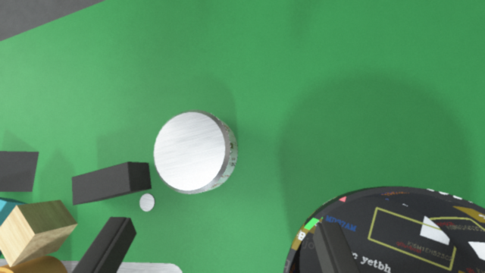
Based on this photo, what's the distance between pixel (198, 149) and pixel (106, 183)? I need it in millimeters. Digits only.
114

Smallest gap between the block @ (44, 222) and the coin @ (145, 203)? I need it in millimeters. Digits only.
97

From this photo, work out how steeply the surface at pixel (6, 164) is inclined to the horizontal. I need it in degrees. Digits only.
19

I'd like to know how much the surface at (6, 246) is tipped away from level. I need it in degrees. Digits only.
0

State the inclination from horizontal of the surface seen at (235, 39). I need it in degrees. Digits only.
0

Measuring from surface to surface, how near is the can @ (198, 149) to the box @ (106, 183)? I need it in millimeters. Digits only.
30

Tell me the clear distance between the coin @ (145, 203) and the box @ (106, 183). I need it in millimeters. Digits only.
4

